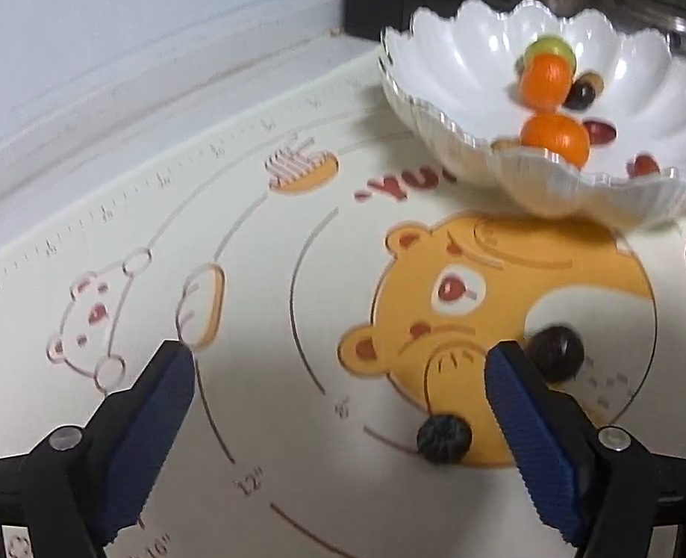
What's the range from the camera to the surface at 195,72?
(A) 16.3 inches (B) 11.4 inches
A
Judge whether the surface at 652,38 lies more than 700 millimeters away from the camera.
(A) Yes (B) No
B
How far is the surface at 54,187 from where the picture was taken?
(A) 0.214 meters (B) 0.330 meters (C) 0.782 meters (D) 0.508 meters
B
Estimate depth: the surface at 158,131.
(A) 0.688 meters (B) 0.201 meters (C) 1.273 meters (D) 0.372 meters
D
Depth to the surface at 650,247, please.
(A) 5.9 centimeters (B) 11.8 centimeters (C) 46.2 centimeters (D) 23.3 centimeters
D
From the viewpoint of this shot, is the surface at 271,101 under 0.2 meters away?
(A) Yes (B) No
B
